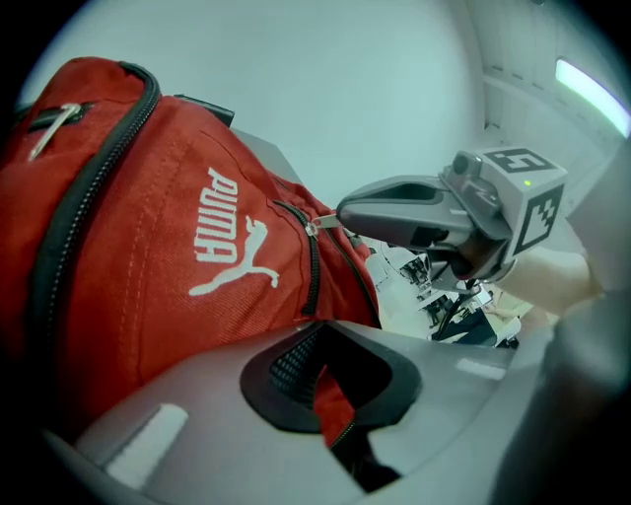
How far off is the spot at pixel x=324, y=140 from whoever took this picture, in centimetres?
77.3 centimeters.
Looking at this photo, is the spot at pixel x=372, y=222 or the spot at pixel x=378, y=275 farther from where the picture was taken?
The spot at pixel x=378, y=275.
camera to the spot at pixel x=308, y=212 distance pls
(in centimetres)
25.8 centimeters.
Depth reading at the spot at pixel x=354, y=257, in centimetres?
24.2 centimeters.
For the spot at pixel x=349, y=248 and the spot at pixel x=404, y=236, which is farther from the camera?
The spot at pixel x=349, y=248.
